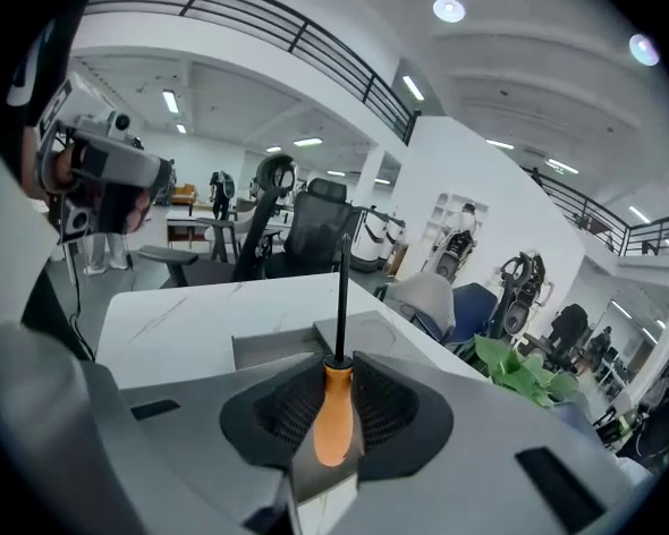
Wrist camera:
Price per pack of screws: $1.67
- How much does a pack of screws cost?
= A pack of screws costs $1.67.
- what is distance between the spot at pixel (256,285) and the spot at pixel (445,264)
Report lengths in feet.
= 8.3
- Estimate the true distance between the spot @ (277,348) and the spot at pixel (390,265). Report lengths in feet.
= 10.0
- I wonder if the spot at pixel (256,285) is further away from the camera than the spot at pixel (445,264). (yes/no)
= no
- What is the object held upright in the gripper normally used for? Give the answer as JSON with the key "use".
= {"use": "turning screws"}
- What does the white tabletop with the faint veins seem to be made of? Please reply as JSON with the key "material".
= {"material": "marble or a marble-look stone"}
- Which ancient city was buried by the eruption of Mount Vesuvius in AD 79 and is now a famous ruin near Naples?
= Pompeii
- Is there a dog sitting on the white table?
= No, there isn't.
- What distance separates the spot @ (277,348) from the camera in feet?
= 0.9
